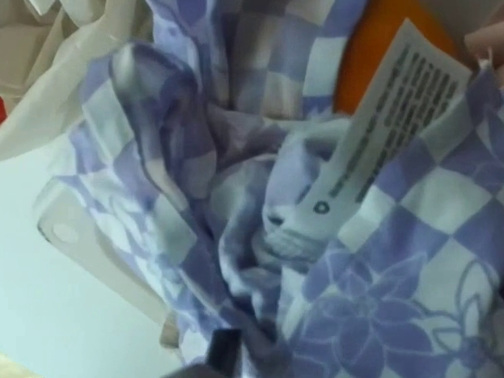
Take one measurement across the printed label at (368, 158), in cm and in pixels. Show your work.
Real size ≈ 5.7 cm
Edge pixels: (304, 259), (438, 49)
Size in the image = √((438 − 304)² + (259 − 49)²) = 249 px
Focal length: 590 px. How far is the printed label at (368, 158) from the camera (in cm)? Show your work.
Distance = focal length × real size / size in the image = 590 × 5.7 / 249 = 13.5 cm
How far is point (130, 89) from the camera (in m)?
0.14
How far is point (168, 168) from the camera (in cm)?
15.1
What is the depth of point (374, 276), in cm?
13.1
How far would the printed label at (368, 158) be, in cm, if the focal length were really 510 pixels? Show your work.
Distance = focal length × real size / size in the image = 510 × 5.7 / 249 = 11.7 cm
